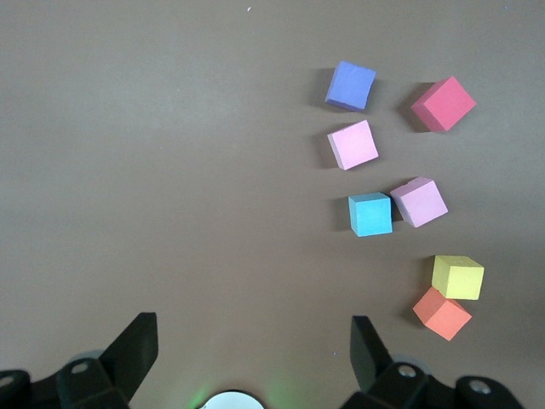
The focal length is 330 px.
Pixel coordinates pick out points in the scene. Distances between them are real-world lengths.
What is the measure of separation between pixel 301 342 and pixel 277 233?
0.238 meters

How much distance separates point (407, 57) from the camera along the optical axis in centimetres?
56.0

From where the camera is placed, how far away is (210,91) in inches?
22.79

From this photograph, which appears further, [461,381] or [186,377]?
[186,377]

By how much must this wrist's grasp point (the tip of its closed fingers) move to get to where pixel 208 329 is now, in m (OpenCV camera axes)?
(-0.127, 0.185, 0.509)

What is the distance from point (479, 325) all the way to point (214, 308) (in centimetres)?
53.6

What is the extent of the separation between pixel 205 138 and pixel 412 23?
0.404 metres

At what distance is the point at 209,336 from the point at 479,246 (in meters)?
0.563

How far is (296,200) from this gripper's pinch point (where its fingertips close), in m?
0.460

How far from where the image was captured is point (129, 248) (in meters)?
0.642

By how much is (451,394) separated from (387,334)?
0.627 m

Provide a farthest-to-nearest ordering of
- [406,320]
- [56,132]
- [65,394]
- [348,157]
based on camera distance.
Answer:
[406,320] > [56,132] > [348,157] > [65,394]

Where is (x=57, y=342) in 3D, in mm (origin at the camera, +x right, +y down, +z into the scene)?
(-459, 284, 690)

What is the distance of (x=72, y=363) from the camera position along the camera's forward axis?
0.346 ft

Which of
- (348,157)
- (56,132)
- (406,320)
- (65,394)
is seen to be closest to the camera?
(65,394)

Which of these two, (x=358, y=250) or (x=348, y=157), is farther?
(x=358, y=250)

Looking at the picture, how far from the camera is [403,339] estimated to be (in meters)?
0.668

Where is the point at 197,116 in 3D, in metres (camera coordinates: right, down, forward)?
(-0.138, -0.164, 0.588)

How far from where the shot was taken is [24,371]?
0.337 feet

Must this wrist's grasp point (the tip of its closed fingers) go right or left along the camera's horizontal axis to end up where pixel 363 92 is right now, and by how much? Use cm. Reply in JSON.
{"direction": "right", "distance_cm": 14.9}

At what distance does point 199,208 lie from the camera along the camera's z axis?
62.2 centimetres

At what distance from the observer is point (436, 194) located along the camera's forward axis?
0.547 meters

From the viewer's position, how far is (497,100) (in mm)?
570

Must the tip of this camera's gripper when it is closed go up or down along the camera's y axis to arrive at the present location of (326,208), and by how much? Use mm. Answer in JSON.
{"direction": "up", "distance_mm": 62}

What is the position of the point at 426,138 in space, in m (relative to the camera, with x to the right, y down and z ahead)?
(0.270, -0.125, 0.587)

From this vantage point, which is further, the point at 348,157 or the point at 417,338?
the point at 417,338

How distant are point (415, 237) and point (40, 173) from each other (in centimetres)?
71.8
